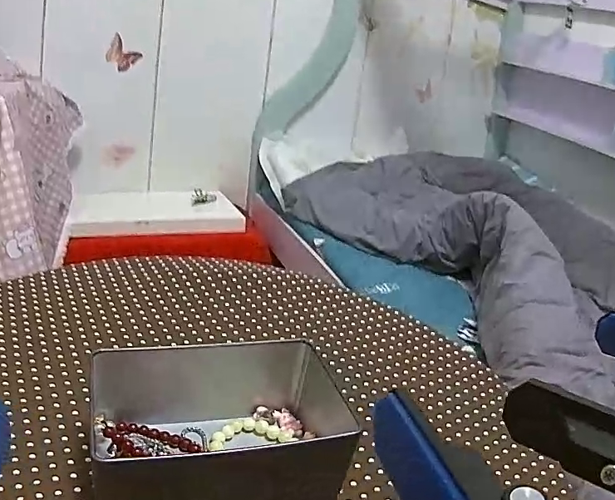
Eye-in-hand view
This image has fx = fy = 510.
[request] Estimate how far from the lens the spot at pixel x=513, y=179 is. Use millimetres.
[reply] 1726 millimetres
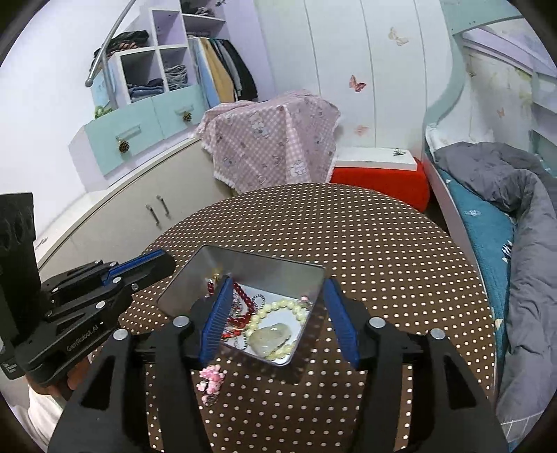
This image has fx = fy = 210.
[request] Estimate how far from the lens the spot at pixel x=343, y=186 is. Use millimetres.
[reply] 400 millimetres
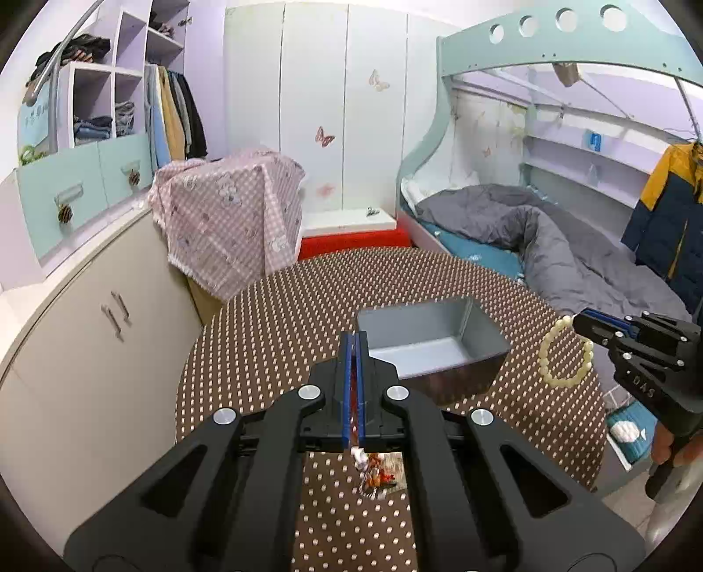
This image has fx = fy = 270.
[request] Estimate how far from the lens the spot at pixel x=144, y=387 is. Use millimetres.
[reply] 600 millimetres
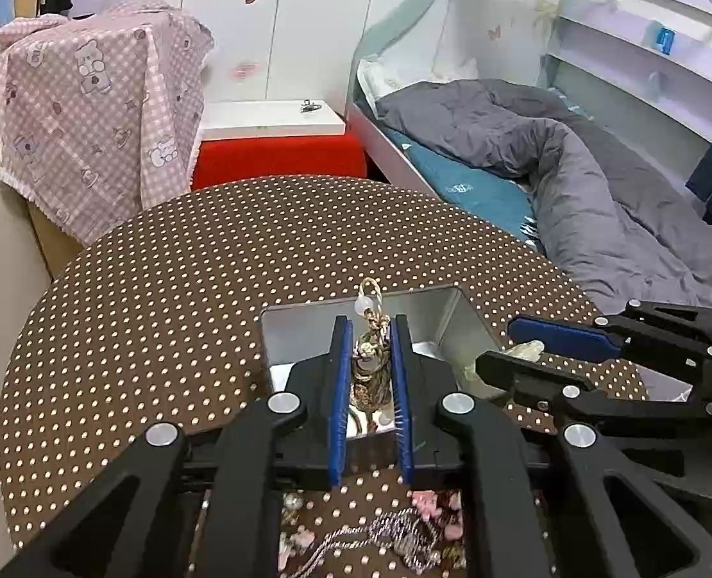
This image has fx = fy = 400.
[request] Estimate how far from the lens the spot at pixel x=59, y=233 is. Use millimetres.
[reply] 900 millimetres
